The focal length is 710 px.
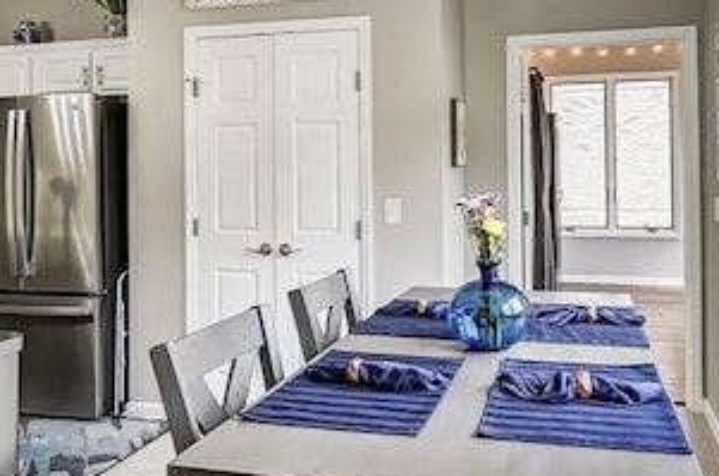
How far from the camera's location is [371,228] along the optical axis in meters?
3.64

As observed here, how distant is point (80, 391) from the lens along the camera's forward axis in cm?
412

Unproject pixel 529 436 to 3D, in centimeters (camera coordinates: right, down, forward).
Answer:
(33, 37, 137)

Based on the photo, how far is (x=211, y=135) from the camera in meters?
3.90

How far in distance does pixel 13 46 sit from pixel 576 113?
17.3 feet

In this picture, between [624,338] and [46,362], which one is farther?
[46,362]

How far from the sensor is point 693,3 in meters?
3.62

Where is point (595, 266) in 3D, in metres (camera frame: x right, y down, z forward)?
(2.56, 0.29, 7.45)

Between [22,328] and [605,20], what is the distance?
368cm

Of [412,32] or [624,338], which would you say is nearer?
[624,338]

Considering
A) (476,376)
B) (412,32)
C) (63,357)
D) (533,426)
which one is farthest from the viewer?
(63,357)

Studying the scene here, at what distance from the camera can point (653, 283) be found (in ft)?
23.6

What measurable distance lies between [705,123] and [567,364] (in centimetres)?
230

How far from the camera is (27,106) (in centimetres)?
404

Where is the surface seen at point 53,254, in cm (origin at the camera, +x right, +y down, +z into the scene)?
(-164, 6, 408)

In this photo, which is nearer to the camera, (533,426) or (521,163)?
(533,426)

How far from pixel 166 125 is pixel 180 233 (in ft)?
1.96

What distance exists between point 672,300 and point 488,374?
5411 millimetres

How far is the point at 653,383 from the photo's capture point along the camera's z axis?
161 centimetres

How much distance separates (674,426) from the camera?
1383 mm

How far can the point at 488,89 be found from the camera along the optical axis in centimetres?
404

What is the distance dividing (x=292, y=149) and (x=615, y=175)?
4688mm

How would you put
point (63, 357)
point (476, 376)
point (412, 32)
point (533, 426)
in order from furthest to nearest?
point (63, 357)
point (412, 32)
point (476, 376)
point (533, 426)
